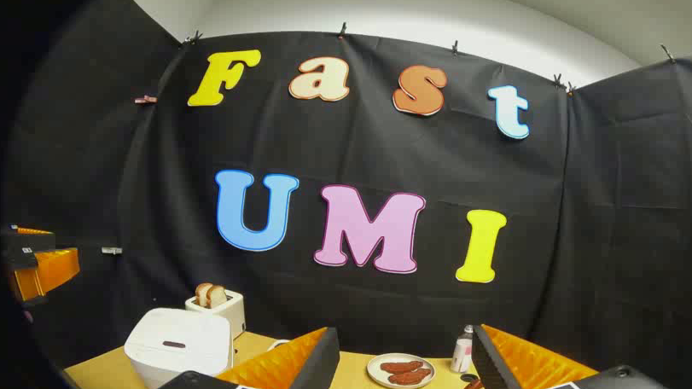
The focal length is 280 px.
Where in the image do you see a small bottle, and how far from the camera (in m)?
(462,349), 0.608 m

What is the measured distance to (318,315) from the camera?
2.926ft

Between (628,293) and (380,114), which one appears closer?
(628,293)

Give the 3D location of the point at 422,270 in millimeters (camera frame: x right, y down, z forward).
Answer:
(258, 300, 881)

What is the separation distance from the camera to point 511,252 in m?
0.859

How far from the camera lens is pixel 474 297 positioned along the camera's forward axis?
84.5cm

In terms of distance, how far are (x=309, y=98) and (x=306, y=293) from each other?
2.674ft

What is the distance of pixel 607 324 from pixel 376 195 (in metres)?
0.977

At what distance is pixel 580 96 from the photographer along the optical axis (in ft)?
2.755

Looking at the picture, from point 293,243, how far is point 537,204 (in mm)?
945

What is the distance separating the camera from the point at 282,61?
3.373 ft

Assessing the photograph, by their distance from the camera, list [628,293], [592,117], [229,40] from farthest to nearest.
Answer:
[229,40]
[592,117]
[628,293]

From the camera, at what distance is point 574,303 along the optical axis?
0.653 metres

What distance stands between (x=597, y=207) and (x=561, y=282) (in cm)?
36.7

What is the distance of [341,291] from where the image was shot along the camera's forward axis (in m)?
0.896

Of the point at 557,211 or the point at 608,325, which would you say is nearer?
the point at 608,325

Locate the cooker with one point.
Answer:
[179,345]

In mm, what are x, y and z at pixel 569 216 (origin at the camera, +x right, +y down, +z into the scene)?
(874, 88, 812)

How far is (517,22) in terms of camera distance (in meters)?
1.131
